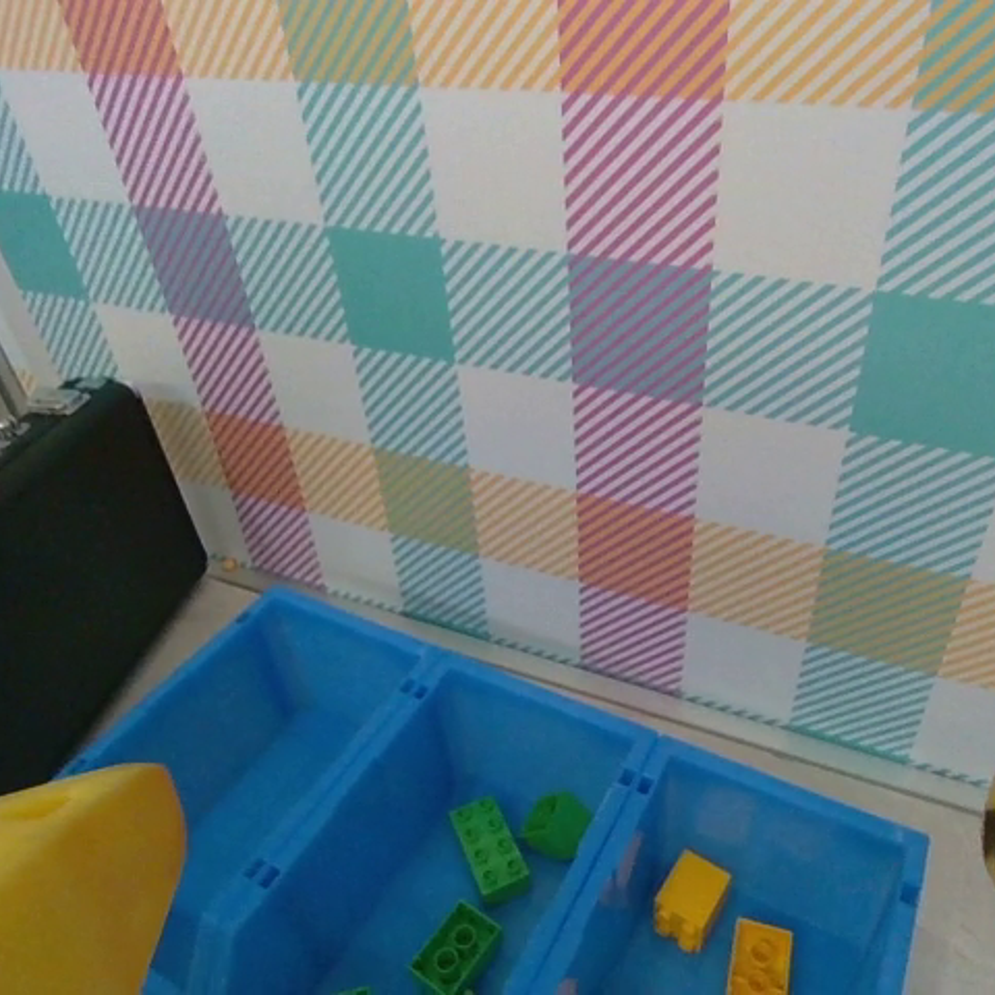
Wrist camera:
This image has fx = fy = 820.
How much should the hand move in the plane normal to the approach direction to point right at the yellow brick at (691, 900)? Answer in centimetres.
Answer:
Shift 7.0 cm right and 35.4 cm down.
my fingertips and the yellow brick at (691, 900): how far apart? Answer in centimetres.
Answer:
The yellow brick at (691, 900) is 44.4 cm away.
